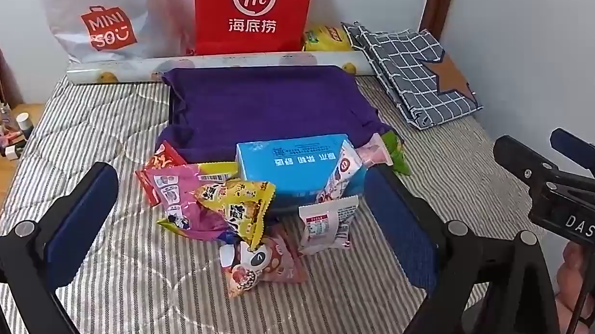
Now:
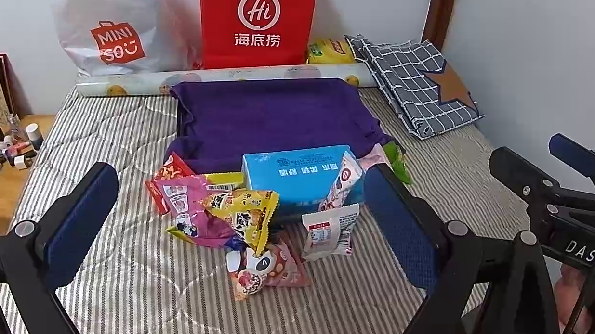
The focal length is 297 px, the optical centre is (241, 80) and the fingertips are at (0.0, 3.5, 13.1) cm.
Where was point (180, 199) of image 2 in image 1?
[171, 190]
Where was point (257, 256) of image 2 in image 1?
[252, 250]
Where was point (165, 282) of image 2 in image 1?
[156, 277]
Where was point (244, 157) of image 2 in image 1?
[238, 146]
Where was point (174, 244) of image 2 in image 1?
[165, 237]
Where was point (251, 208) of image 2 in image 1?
[245, 200]
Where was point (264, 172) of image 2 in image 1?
[259, 161]
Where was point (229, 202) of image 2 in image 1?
[223, 193]
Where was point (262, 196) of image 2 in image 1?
[257, 187]
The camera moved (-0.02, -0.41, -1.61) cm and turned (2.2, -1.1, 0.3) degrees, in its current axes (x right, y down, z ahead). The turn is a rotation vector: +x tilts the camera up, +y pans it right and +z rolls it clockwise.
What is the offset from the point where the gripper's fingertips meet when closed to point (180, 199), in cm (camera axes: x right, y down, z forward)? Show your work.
In image 1: (171, 190)
Lens distortion: small
Without the rotation = (171, 190) rotated by (-2.2, 1.1, -0.3) degrees = (177, 203)
Parallax in y = 203 - 199 = 4 px, too small to triangulate
Depth by eye ≈ 31.1 cm
Right of the camera ≈ -6.9 cm
Down from the camera ≈ 13.5 cm
From the fingertips = (right, down, depth) - fingertips = (-6.9, 13.5, 31.1) - (0.0, 3.5, 13.1) = (-6.9, 10.0, 18.0) cm
Is that point where the fingertips would close? no
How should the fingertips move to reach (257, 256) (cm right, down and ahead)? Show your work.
In image 1: (252, 250)
Lens distortion: too large to triangulate
Depth by eye ≈ 25.6 cm
Right of the camera ≈ 1.6 cm
Down from the camera ≈ 17.4 cm
From the fingertips = (right, down, depth) - fingertips = (1.6, 17.4, 25.6) - (0.0, 3.5, 13.1) = (1.6, 13.9, 12.5) cm
Is that point where the fingertips would close? no
